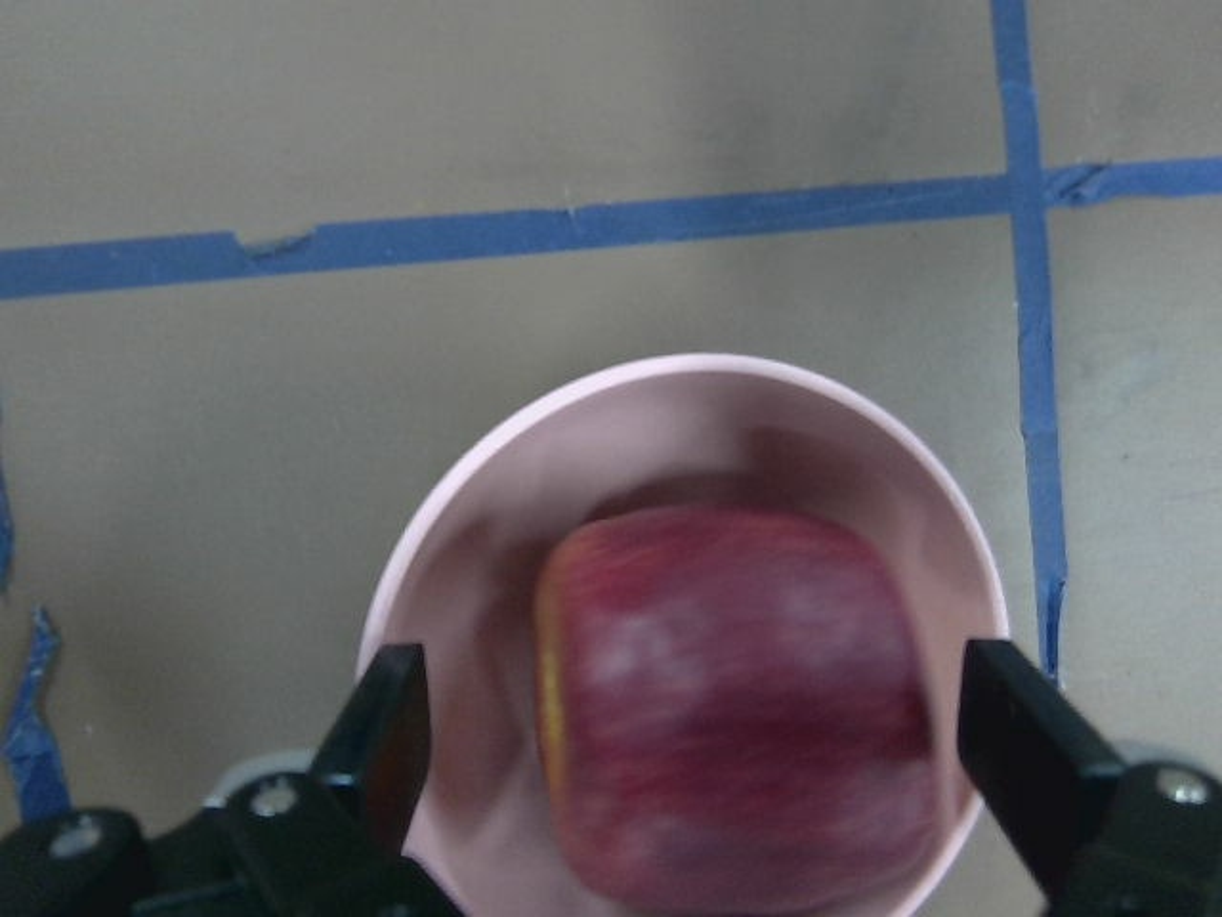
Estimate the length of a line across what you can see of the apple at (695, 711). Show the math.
Physical size ≈ 6.6 cm
Endpoints: (540, 718), (927, 701)
Size in pixels = √((927 - 540)² + (718 - 701)²) = 387 px
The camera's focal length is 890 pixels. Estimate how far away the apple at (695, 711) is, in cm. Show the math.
Depth = focal length × physical size / size in pixels = 890 × 6.6 / 387 = 15.2 cm
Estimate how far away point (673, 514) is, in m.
0.162
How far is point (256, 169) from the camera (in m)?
0.189
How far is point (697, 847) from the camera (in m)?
0.145
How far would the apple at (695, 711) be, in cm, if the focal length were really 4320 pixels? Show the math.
Depth = focal length × physical size / size in pixels = 4320 × 6.6 / 387 = 73.7 cm
